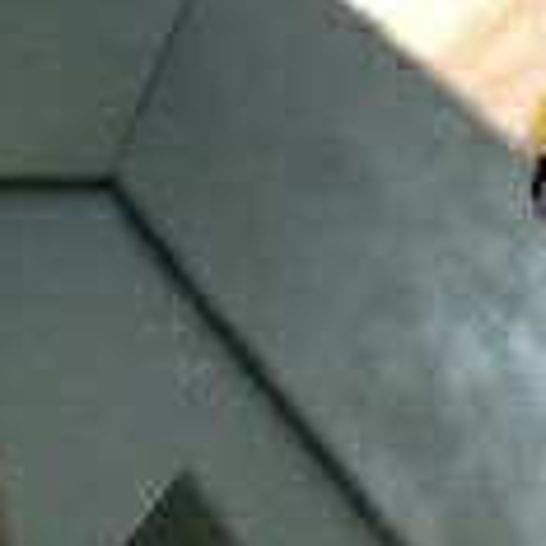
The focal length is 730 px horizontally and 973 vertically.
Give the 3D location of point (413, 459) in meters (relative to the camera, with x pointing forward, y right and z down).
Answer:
(0.399, 0.076, 0.075)

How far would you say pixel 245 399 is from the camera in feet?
1.383

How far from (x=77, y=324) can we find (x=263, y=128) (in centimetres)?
16.9

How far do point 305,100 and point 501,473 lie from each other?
0.747 ft

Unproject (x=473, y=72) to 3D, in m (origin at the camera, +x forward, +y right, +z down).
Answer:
(0.578, 0.164, -0.123)

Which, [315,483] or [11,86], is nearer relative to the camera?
[315,483]

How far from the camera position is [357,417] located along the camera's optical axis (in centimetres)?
41.2

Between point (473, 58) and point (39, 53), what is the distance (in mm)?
332

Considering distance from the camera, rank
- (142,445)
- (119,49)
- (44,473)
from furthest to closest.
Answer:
(119,49)
(142,445)
(44,473)

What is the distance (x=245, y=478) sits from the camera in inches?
14.86

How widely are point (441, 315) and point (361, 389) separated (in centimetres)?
5.8

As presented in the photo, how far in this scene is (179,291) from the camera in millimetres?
464

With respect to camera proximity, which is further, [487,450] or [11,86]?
[11,86]

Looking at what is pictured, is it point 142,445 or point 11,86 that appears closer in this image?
point 142,445

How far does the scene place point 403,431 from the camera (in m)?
0.405

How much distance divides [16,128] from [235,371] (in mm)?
169

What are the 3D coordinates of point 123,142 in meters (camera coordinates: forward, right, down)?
(0.509, -0.102, -0.068)

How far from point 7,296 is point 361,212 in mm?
208

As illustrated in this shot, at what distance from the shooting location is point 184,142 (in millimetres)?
503

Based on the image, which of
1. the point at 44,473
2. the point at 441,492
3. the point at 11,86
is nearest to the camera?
the point at 44,473

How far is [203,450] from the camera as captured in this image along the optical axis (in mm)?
377

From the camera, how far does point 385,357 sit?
42.3 centimetres

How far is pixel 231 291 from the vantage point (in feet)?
1.483
